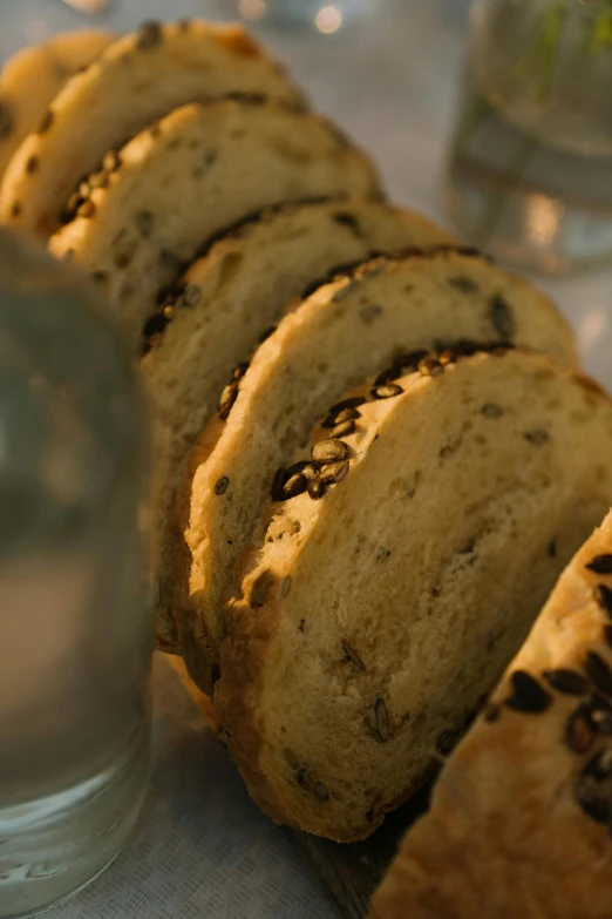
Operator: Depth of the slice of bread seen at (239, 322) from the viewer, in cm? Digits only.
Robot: 34.2
